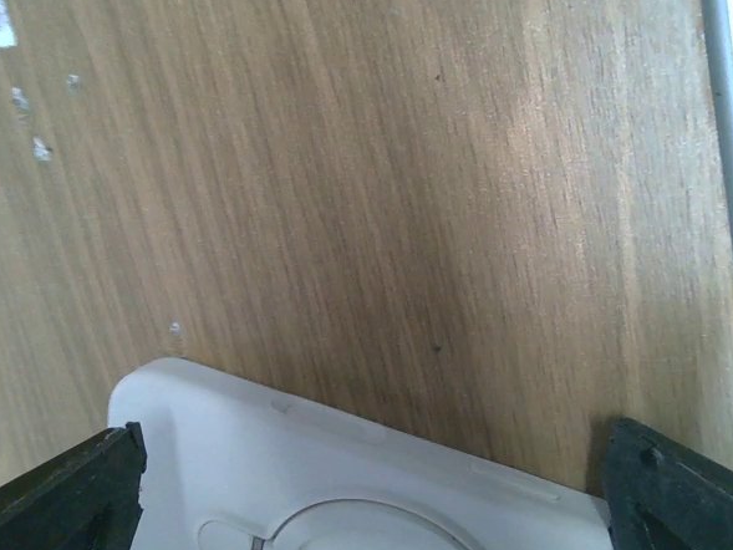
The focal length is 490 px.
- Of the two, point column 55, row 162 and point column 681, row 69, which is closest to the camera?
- point column 681, row 69
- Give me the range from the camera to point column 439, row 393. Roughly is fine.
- 103 millimetres
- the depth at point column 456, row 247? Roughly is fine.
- 96 millimetres
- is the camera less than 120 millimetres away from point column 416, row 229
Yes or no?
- yes
